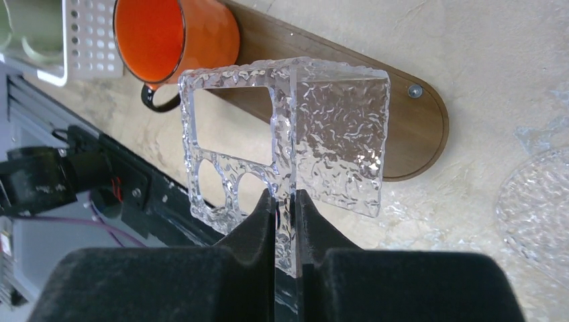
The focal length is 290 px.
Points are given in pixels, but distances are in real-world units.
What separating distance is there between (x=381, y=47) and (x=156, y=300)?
0.975ft

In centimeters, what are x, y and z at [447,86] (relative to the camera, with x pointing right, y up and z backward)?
(14.3, 7.2, -26.3)

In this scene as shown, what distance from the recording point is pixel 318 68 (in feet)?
0.414

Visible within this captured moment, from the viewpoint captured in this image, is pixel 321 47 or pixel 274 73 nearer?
pixel 274 73

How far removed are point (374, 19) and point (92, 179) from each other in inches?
17.83

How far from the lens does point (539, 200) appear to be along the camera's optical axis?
25.4 cm

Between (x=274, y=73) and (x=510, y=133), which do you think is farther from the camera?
(x=510, y=133)

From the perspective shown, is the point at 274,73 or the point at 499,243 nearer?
the point at 274,73

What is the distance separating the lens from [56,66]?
1.340ft

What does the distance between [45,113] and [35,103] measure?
0.102ft

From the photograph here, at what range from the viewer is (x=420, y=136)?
0.846 ft

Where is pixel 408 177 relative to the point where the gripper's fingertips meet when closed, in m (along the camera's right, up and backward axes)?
(0.112, 0.004, -0.120)

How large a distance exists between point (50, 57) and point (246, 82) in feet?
1.390

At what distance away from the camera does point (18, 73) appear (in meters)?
0.558

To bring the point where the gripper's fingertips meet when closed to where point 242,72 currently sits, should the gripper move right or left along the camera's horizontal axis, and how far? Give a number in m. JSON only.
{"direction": "left", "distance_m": 0.020}

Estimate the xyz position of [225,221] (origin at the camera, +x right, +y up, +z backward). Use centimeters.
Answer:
(-3.8, -3.3, -17.5)

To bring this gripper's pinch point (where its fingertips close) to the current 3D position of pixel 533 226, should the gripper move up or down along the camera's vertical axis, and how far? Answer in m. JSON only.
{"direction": "down", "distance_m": 0.040}

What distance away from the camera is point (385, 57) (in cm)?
27.9

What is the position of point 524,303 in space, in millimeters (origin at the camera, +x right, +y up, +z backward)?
(227, -133, -278)

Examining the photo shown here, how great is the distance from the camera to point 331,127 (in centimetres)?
18.0

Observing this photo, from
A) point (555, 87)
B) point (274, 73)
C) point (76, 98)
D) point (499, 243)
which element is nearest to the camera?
point (274, 73)

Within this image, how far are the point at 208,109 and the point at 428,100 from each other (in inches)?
10.35

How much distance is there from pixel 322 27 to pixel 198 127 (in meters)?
0.207

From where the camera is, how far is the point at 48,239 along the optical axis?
2.150 ft

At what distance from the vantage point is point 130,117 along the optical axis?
449 millimetres

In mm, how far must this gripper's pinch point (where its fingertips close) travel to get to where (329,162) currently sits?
51

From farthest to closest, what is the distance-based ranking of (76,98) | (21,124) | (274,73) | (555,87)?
(21,124) > (76,98) > (555,87) > (274,73)
